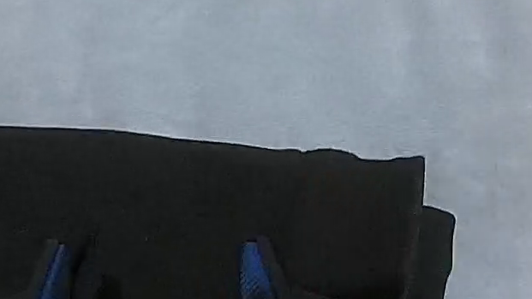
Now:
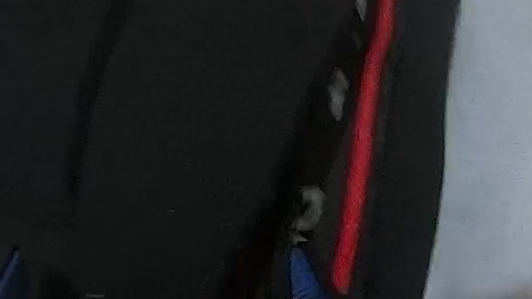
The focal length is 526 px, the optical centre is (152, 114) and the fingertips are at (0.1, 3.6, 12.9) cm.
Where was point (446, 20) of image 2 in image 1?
[441, 272]
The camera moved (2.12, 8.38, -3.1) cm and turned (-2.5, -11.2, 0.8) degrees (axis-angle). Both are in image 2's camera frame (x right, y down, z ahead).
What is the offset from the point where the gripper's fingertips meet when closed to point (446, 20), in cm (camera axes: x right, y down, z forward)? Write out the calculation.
In image 1: (441, 272)
Lens distortion: too large to triangulate
Depth: about 16.0 cm
Right of the camera: about 10.2 cm
Down from the camera: about -3.3 cm
Offset = (right, down, depth) - fingertips = (10.2, -3.3, 16.0) - (0.1, 3.6, 12.9) = (10.1, -6.9, 3.1) cm
Would closing now pinch that exact spot? no
